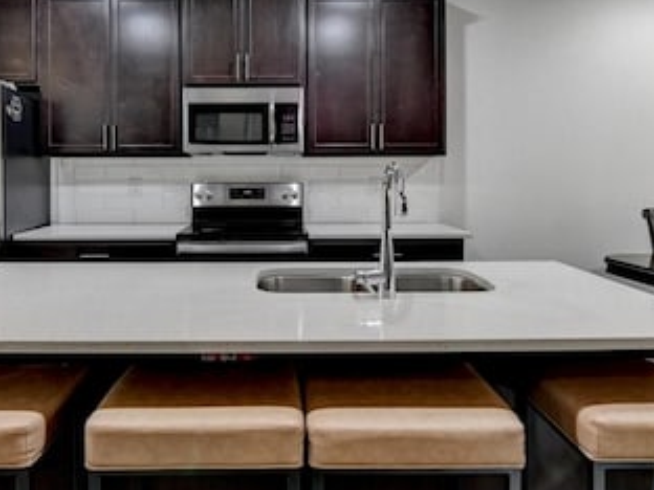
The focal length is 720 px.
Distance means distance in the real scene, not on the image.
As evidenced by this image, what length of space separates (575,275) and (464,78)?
2461 millimetres

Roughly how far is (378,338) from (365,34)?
3003mm

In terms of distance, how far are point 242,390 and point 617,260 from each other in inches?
96.0

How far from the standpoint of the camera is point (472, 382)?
1821mm

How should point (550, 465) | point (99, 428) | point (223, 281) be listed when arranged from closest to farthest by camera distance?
1. point (99, 428)
2. point (550, 465)
3. point (223, 281)

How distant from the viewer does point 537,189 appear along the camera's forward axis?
15.5 feet

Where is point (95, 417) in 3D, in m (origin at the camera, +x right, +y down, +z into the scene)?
(-0.49, 0.36, 1.56)

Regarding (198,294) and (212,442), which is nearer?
(212,442)

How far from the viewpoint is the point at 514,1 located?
4.59 m

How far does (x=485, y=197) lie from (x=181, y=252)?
1.99 m

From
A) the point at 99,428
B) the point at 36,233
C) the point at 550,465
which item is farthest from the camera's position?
the point at 36,233

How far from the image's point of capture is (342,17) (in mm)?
4197

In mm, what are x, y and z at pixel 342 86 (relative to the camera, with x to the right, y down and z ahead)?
(91, -946, 4253)

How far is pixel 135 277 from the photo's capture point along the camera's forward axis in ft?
7.74

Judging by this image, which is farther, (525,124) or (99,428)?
(525,124)

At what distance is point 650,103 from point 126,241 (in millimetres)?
3420

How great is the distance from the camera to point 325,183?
4.62m

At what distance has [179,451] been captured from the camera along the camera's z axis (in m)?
1.54

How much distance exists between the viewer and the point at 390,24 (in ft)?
13.8

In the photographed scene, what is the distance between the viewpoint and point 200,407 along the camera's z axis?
1.62m

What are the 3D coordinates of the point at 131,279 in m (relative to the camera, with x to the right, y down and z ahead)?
(-0.63, 0.11, 2.31)

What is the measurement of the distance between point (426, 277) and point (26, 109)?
272 cm

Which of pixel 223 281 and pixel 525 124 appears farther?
pixel 525 124
